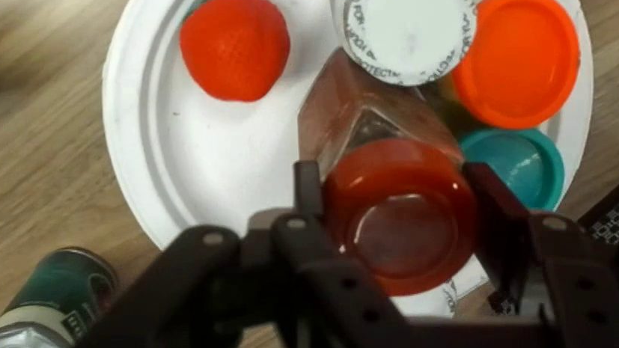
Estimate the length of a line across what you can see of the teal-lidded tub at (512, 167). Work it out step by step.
Actual size ~ 4.2 cm
Edge pixels: (483, 129), (562, 191)
Apparent size = sqrt((562 - 483)**2 + (191 - 129)**2) = 100 px
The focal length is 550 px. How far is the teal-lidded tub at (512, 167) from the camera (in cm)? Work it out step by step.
Distance = focal length * actual size / apparent size = 550 * 4.2 / 100 = 23.1 cm
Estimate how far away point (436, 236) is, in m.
0.144
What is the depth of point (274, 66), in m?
0.222
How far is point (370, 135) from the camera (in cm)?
15.8
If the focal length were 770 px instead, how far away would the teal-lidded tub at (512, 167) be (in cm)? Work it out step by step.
Distance = focal length * actual size / apparent size = 770 * 4.2 / 100 = 32.3 cm
